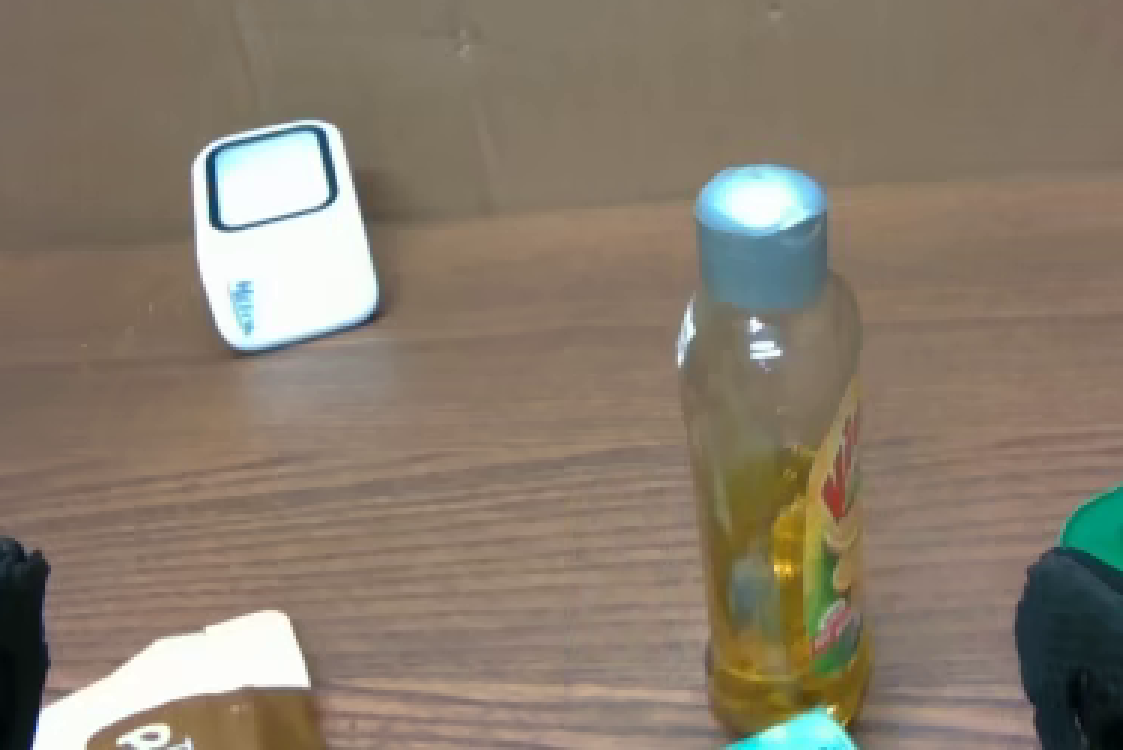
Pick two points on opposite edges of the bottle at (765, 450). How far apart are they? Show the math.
Actual size ≈ 4.1 cm
Edges: (690, 452), (854, 448)
Size in pixels = √((854 − 690)² + (452 − 448)²) = 164 px
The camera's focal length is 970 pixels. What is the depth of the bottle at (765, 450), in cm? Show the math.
Distance from the camera = focal length × actual size / size in pixels = 970 × 4.1 / 164 = 24.2 cm
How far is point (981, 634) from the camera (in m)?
0.300
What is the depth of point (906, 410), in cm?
40.6
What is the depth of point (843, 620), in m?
0.267
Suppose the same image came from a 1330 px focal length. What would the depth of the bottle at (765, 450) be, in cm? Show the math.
Distance from the camera = focal length × actual size / size in pixels = 1330 × 4.1 / 164 = 33.2 cm
